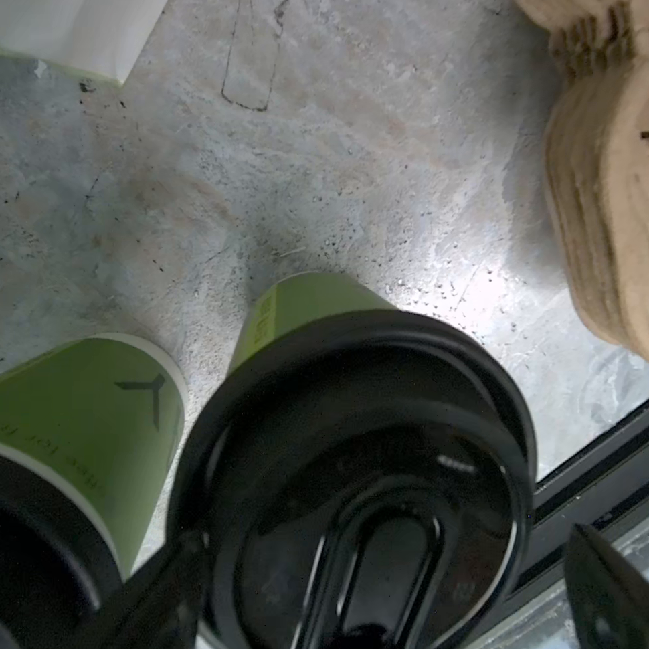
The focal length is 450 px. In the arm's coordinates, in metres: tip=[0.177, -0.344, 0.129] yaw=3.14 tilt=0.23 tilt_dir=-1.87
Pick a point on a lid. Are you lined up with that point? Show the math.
Lid: at (356, 488)
Going straight down, the gripper lands at: (380, 551)
Gap right in the picture ≈ -0.005 m
Gap up in the picture ≈ 0.016 m
Picture right, in the arm's axes = (cos(yaw), sin(yaw)) = (cos(3.14), sin(3.14)) = (-1.000, 0.002)
Picture up, in the arm's axes = (-sin(yaw), cos(yaw)) = (-0.002, -1.000)
Move = gap right * picture right + gap up * picture up = -0.005 * (-1.000, 0.002) + 0.016 * (-0.002, -1.000) = (0.005, -0.016) m
Goal = tip + move = (0.177, -0.344) + (0.005, -0.016) = (0.182, -0.360) m
Distance to move = sqrt(0.005^2 + (-0.016)^2) = 0.017 m
Lined up (within 0.02 m)? 0.017 < 0.02, so yes
